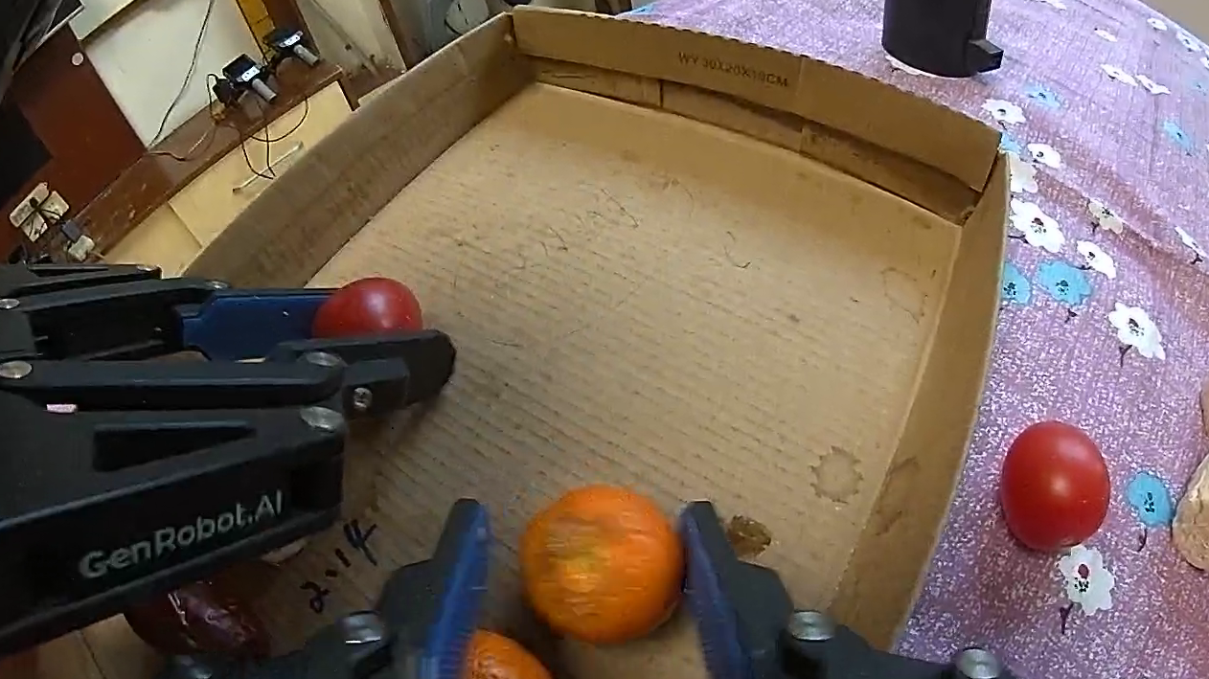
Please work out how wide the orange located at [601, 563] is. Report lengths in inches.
1.2 in wide.
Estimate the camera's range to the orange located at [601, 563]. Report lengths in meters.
Maybe 0.102 m.
